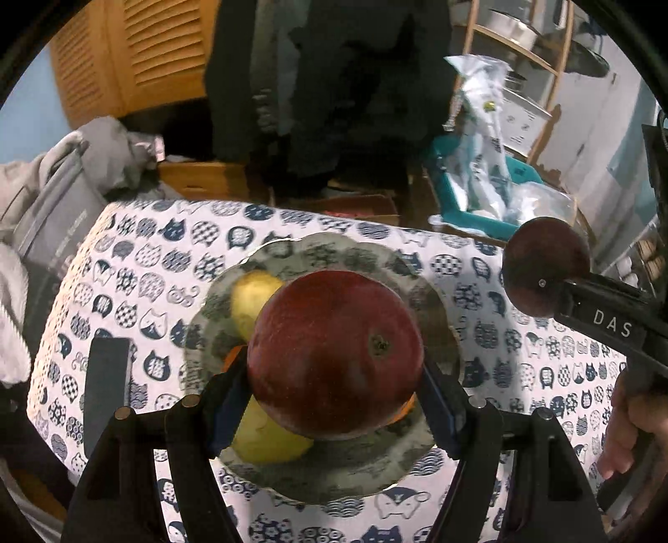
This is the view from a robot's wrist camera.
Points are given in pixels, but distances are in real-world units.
<question>how far apart the spot at pixel (430,447) and the spot at pixel (346,321)</question>
<answer>165 millimetres</answer>
<question>how far apart the spot at pixel (225,354) and the spot at pixel (547,350)</question>
<answer>412 millimetres</answer>
<question>how far apart the spot at pixel (196,105) and the spot at pixel (196,346)</question>
<answer>717 millimetres</answer>
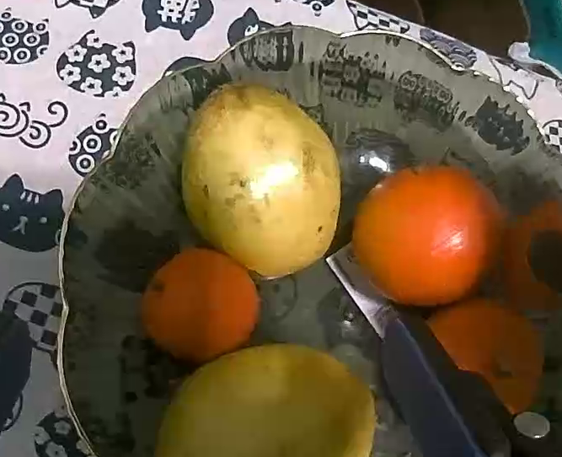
<question>how far apart the spot at pixel (355,453) and the spot at pixel (436,65)</question>
<answer>219 millimetres</answer>
<question>how far apart the spot at pixel (472,345) and the spot at pixel (350,302)</question>
<answer>66 millimetres</answer>
<question>how far apart the spot at pixel (197,360) and the spot at pixel (385,232)</question>
<answer>85 millimetres</answer>
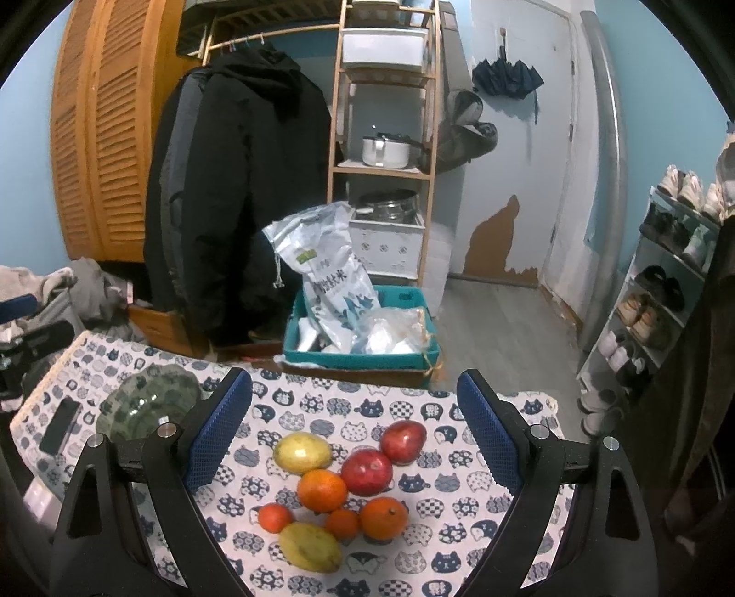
<question>how far apart the spot at pixel (247,140) and the spot at pixel (462,358)</question>
<answer>1097 millimetres</answer>
<question>how far apart the spot at pixel (387,440) and the spot at pixel (511,438)</question>
<answer>332 millimetres</answer>
<question>how far apart the spot at pixel (497,321) and the spot at pixel (529,95)</question>
<answer>1302 millimetres</answer>
